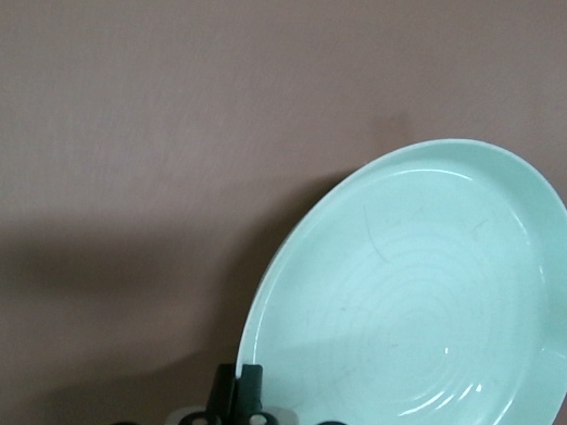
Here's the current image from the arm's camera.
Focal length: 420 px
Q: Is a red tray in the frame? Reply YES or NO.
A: NO
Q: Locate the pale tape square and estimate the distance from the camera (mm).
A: I can't tell, because I don't see any pale tape square.
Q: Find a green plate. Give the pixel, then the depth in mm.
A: (423, 313), 182 millimetres
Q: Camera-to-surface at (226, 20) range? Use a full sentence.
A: The range from the camera to the surface at (226, 20) is 180 millimetres.
